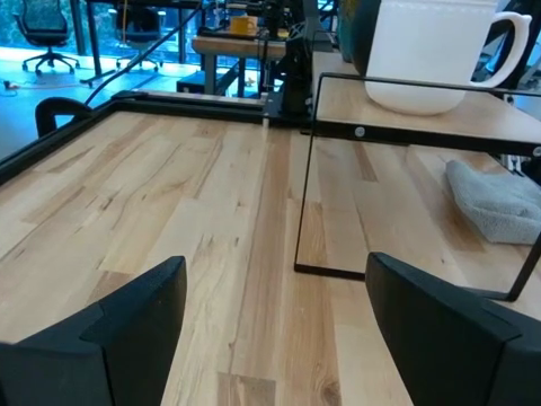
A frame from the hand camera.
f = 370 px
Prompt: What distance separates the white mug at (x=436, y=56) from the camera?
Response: 0.30m

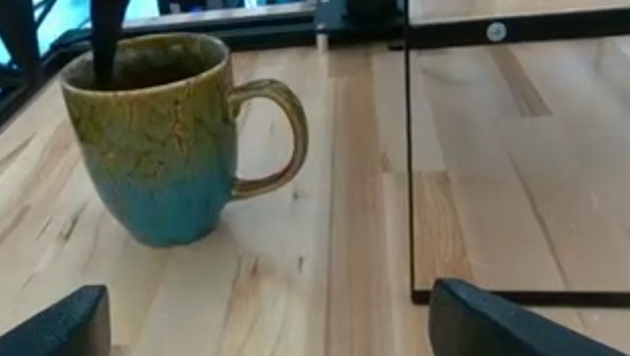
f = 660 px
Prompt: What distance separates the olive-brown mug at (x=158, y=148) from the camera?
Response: 0.36m

